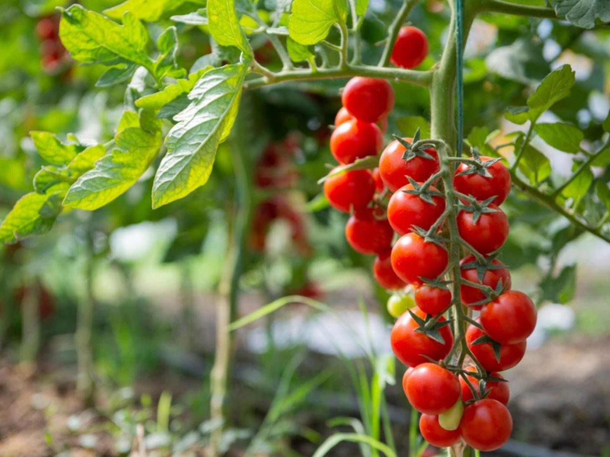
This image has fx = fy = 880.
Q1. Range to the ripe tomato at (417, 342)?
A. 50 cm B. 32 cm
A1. A. 50 cm

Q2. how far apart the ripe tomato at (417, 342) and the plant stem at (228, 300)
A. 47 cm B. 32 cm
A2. A. 47 cm

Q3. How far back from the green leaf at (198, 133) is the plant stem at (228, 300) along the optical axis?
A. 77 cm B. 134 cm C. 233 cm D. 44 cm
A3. D. 44 cm

